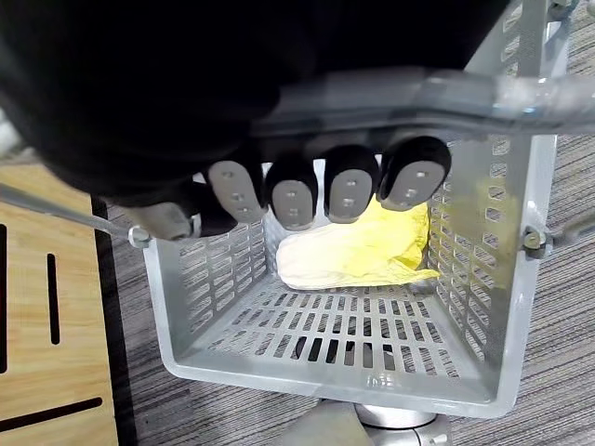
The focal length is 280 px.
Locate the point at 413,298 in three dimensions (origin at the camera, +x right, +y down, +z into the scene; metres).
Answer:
(0.172, 0.092, 0.394)

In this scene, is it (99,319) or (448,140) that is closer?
(448,140)

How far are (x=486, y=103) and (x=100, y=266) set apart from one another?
0.85m

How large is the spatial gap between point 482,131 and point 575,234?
0.478 ft

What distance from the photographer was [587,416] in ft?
1.49

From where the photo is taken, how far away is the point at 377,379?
0.27 metres

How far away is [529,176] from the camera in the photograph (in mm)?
157

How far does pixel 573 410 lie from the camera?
0.46 m

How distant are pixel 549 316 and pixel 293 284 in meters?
0.50

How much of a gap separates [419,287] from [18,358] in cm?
66.3

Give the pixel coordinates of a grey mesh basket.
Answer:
[215, 269]

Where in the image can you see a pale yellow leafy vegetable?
(363,252)

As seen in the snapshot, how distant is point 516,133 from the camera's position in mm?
68

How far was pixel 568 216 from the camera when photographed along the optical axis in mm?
528

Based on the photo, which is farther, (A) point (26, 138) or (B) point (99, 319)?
(B) point (99, 319)

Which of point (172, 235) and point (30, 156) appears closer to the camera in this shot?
point (30, 156)

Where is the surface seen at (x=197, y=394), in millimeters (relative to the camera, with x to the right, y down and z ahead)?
(-201, 350, 610)

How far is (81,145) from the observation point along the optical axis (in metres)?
0.05

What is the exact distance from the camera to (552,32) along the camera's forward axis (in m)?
0.13
